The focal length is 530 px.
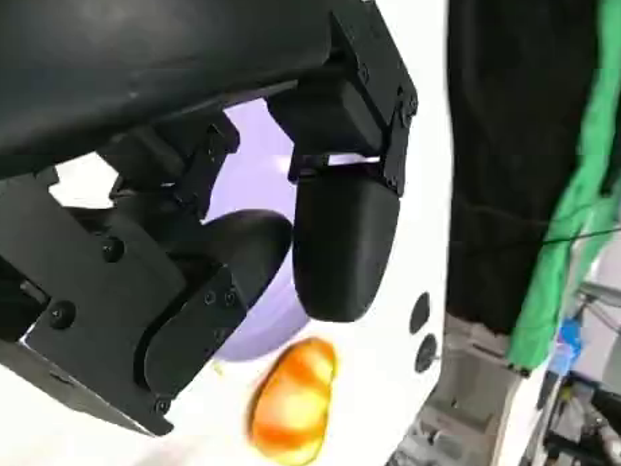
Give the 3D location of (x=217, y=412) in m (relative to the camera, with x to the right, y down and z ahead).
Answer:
(-0.065, 0.127, 0.386)

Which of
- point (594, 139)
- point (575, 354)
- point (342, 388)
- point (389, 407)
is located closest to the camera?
point (342, 388)

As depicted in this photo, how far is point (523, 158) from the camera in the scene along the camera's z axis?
0.889m

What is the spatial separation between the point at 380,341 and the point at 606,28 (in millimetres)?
585

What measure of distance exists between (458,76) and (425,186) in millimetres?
400

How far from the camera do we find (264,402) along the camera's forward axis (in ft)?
1.361

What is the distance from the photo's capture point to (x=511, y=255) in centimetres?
96.8

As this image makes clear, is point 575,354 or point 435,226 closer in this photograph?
point 435,226

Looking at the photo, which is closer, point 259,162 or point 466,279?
point 259,162

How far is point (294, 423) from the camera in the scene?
416 mm

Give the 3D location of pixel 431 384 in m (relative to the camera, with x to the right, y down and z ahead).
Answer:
(0.178, 0.222, 0.783)

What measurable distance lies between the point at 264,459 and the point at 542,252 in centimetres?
66.9

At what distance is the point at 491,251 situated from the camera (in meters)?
0.988

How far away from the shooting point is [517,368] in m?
1.024

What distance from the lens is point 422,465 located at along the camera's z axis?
2.370 meters

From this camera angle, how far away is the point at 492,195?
0.944 metres

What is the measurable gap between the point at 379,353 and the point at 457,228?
485mm

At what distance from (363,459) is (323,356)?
0.254 meters

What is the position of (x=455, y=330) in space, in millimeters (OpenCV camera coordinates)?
(299, 201, 1089)

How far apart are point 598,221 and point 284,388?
1039mm

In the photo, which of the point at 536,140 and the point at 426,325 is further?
the point at 536,140

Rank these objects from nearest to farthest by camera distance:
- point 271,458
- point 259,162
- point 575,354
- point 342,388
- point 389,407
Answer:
point 259,162 < point 271,458 < point 342,388 < point 389,407 < point 575,354

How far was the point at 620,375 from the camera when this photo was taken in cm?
129.1
